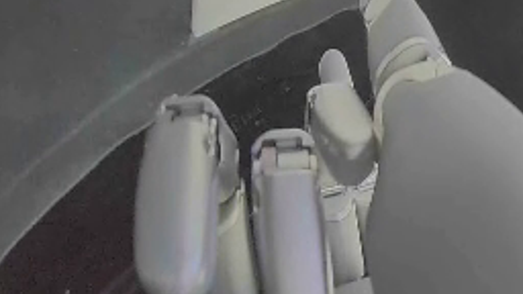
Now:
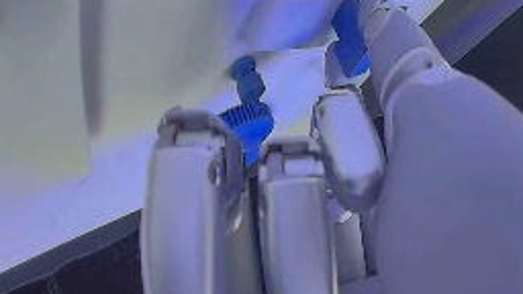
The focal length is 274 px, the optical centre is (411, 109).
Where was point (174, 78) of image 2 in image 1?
out of view
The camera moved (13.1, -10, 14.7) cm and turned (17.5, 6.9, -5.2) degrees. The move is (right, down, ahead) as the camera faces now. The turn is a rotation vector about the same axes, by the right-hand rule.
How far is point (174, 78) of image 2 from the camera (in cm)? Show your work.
In image 1: out of view, so can't triangulate
Depth by eye ≈ 8.9 cm
